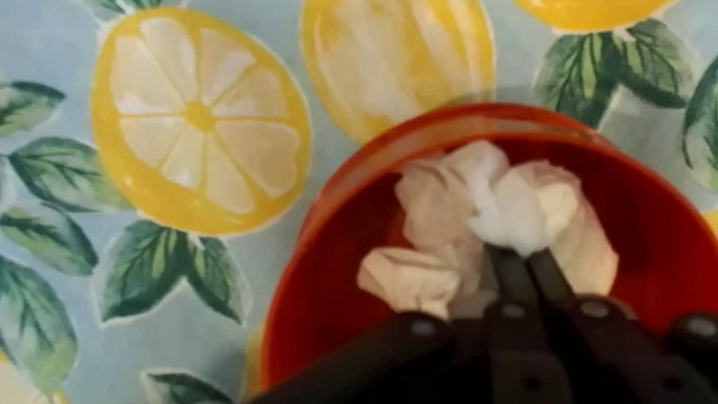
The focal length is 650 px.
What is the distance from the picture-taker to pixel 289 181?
0.23 m

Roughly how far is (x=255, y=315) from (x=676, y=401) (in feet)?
0.57

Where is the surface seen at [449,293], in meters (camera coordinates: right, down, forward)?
(0.024, 0.024, 0.167)

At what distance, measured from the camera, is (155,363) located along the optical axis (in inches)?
9.91

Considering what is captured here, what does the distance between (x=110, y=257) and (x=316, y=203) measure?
91mm

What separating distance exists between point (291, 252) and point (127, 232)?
59mm

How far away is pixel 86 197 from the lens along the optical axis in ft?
0.78

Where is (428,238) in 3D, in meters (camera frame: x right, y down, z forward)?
(0.019, 0.010, 0.178)

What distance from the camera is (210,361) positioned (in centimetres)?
24.9

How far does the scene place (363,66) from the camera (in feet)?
0.71

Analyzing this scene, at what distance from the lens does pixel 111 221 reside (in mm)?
239

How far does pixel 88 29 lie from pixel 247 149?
0.06m

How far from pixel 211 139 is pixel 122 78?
0.115ft

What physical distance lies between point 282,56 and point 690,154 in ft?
0.46

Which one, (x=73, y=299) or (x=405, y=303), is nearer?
(x=405, y=303)

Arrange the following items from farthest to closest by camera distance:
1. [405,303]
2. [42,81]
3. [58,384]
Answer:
[58,384] > [42,81] > [405,303]

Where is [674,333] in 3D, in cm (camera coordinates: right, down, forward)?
(5.9, 2.5, 11.7)

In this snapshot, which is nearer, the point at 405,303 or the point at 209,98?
the point at 405,303

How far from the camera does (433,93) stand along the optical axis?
21.7 centimetres

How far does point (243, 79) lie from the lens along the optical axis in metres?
0.22

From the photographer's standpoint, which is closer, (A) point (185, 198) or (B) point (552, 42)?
(B) point (552, 42)

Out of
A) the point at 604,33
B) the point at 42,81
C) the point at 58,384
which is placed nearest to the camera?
the point at 604,33

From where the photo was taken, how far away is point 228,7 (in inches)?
8.51
